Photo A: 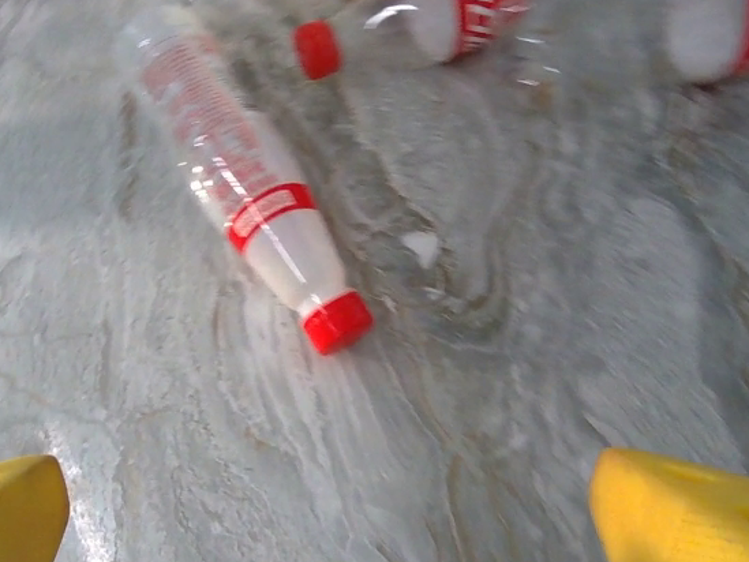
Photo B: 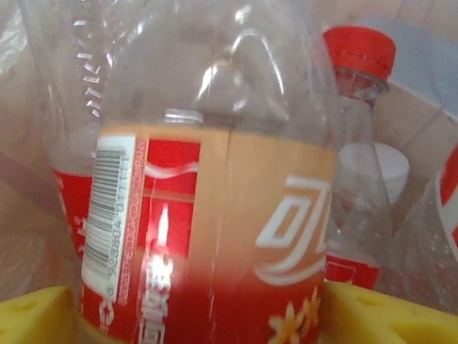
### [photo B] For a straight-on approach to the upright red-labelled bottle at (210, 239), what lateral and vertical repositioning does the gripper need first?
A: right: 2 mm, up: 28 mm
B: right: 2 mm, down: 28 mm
A: right: 2 mm, up: 28 mm

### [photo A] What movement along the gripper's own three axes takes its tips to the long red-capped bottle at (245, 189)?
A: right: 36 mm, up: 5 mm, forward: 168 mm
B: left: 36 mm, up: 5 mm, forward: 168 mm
B: left: 36 mm, up: 5 mm, forward: 168 mm

